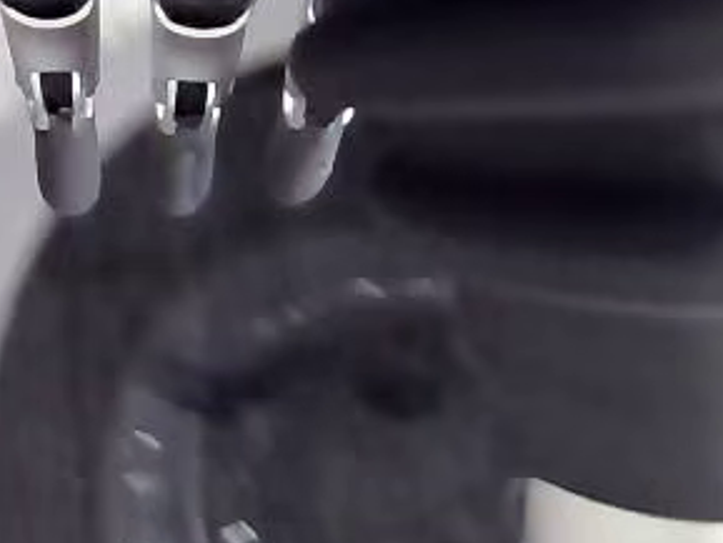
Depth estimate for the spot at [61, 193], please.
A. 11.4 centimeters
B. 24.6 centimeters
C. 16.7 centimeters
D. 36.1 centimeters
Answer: C
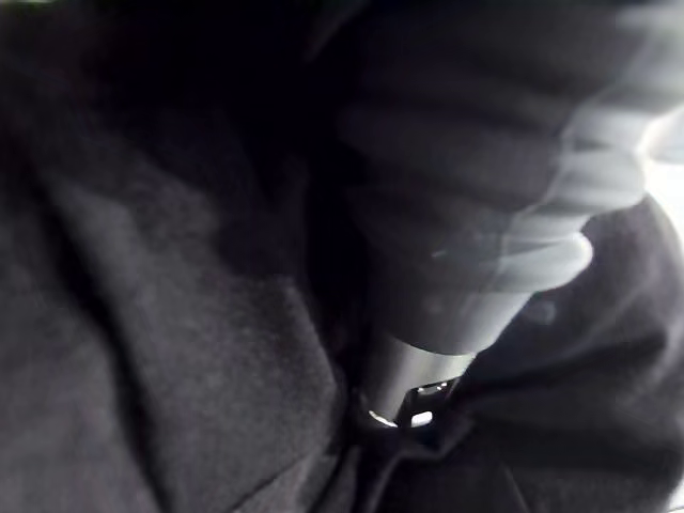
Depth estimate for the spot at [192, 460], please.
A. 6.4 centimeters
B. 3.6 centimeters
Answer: A
